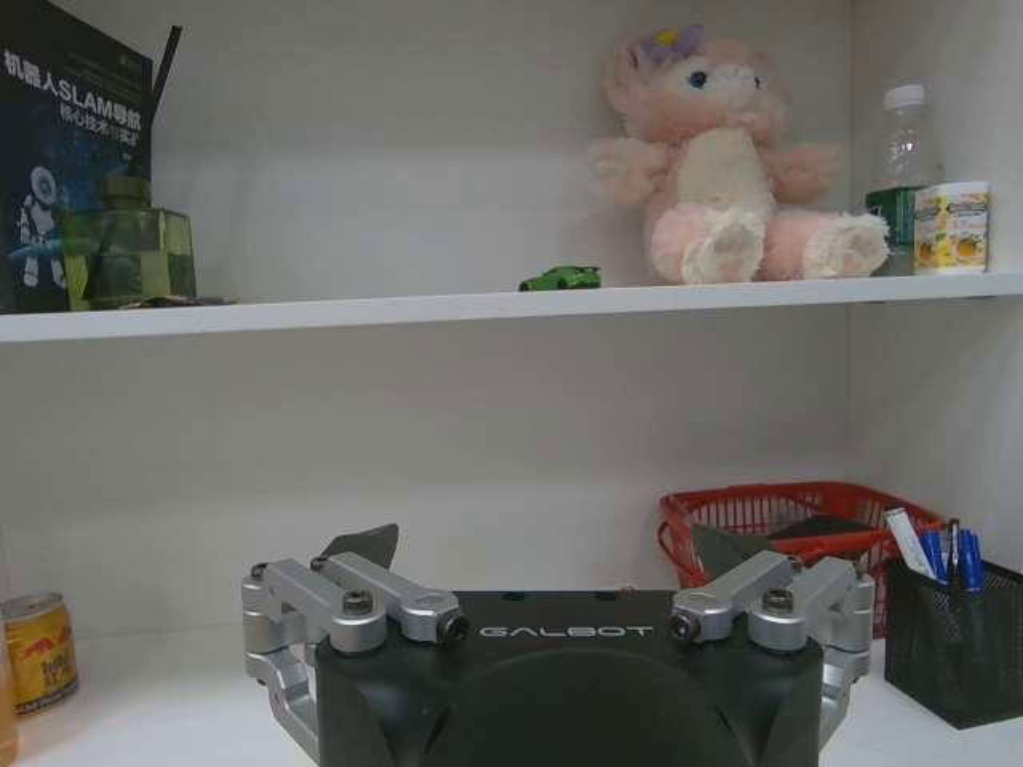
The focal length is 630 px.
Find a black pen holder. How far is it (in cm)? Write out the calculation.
Pixel: (953, 655)
Opposite edges: (954, 590), (954, 724)
Size in the image = 724 − 590 = 134 px
Physical size ≈ 10.4 cm
Distance = focal length × physical size ÷ size in the image = 630 × 10.4 ÷ 134 = 48.9 cm
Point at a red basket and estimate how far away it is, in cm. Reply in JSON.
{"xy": [752, 510], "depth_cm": 75.2}
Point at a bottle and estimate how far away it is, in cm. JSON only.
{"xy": [907, 168], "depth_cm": 58.7}
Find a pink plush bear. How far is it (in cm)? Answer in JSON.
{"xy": [697, 160], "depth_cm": 59.9}
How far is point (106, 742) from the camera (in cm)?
51.9
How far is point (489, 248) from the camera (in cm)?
69.4
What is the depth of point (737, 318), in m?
0.735
